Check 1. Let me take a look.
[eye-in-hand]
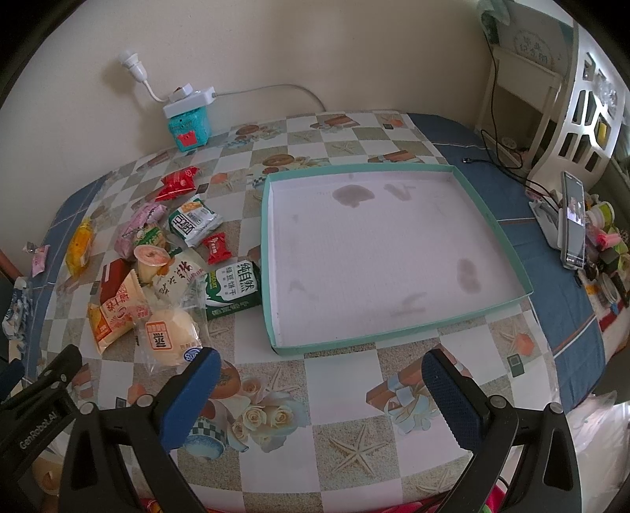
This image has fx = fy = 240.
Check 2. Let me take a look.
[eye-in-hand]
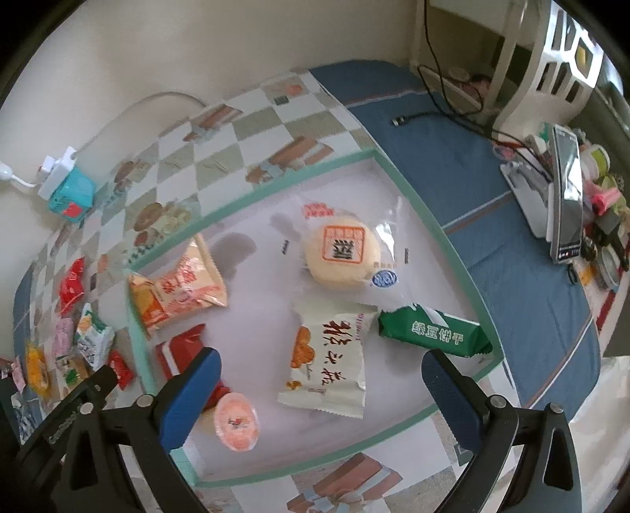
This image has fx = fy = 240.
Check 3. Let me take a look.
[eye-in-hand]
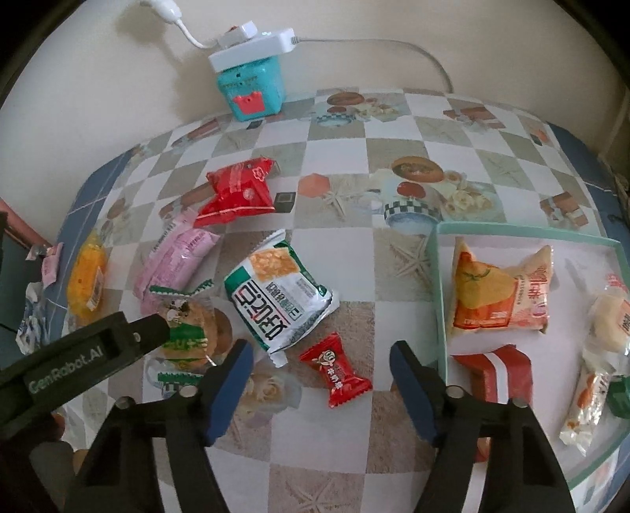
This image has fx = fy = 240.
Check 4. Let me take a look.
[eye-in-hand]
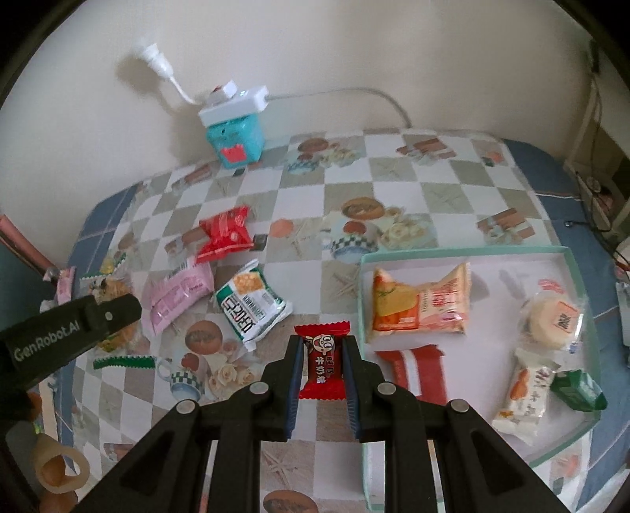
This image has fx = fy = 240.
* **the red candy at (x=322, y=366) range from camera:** 11.5 cm.
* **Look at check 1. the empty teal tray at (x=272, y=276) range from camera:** 23.9 cm.
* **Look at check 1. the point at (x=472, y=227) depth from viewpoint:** 28.0 cm.
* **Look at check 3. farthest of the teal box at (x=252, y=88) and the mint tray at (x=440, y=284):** The teal box.
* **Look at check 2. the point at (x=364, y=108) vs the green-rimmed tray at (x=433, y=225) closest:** The green-rimmed tray at (x=433, y=225).
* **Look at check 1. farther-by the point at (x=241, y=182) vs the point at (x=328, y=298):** 10.6 cm.
